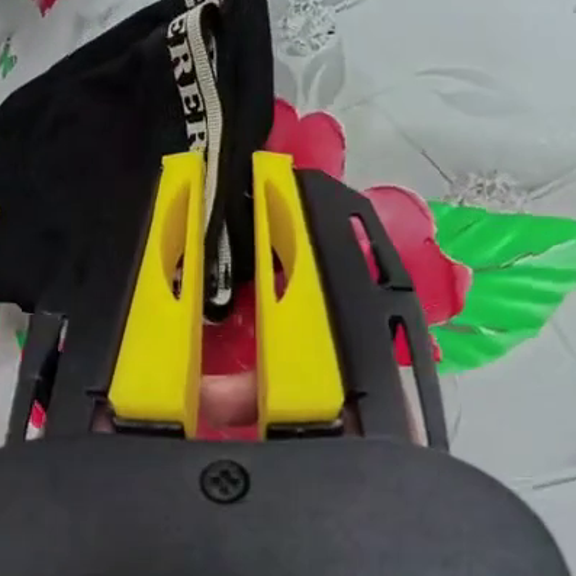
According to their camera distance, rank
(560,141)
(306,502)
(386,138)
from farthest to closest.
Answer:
(386,138)
(560,141)
(306,502)

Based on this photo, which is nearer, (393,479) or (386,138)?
(393,479)

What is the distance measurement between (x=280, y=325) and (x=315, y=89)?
0.137m

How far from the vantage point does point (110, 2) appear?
0.231 meters

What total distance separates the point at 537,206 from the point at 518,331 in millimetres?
46

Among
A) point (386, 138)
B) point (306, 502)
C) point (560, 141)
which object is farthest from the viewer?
point (386, 138)

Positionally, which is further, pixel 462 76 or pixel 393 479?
pixel 462 76

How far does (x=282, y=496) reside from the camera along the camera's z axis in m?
0.053

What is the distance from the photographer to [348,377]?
0.238ft

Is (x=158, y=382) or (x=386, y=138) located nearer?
(x=158, y=382)

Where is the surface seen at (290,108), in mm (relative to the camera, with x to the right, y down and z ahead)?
(3, -84, 180)

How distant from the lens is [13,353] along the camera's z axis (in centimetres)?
35.0

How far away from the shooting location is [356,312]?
0.262ft

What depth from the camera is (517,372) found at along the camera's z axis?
15.1cm

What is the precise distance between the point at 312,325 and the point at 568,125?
0.128 m

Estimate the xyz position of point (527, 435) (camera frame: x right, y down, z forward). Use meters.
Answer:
(0.096, 0.064, 0.152)

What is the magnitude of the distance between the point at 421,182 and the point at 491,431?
0.105 meters

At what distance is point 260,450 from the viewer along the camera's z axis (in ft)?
0.187

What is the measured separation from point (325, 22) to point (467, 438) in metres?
0.194

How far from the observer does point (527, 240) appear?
14.2 centimetres

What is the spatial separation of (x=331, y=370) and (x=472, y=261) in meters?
0.105

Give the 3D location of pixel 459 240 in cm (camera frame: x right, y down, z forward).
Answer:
(6.7, -1.6, 15.5)

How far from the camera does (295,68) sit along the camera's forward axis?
0.576 feet
